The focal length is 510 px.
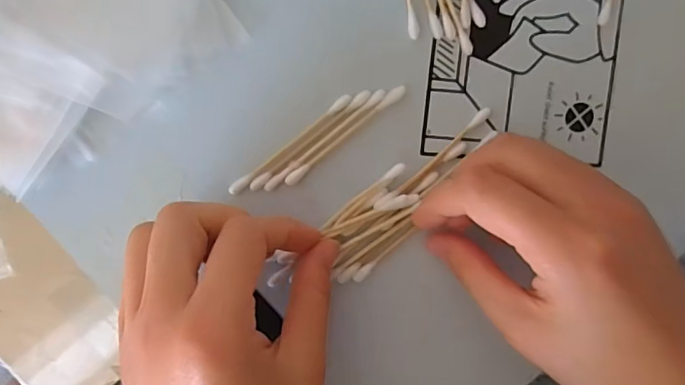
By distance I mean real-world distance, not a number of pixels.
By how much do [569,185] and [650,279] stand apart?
0.042 meters

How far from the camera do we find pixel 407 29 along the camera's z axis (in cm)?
23.5

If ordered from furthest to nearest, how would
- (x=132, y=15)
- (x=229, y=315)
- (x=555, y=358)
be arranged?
(x=132, y=15), (x=555, y=358), (x=229, y=315)

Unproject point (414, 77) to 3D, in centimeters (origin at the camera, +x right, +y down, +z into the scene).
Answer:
(3.5, -5.5, 24.0)

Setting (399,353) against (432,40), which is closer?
(432,40)

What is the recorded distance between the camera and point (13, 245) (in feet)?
0.788

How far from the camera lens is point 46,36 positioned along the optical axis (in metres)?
0.228

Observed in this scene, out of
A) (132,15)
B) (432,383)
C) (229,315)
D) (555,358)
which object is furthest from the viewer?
(432,383)

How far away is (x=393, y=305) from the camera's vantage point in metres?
0.264

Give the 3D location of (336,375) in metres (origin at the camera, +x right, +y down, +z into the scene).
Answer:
(-0.003, 0.093, 0.262)

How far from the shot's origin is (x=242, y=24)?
0.229m

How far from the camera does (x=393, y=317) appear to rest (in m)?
0.264

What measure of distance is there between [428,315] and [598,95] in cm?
13.8

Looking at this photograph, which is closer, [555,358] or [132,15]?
[555,358]

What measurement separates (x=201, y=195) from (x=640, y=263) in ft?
0.599

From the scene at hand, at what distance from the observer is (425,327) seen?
0.869 feet

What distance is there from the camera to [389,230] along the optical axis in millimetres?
244

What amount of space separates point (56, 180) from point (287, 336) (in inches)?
5.10

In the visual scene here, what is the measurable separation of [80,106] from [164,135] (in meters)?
0.038

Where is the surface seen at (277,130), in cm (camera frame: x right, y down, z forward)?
(-3.0, -2.9, 23.9)

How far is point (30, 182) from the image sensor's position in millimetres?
231

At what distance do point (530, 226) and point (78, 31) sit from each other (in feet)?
0.689

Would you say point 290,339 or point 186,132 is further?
point 186,132
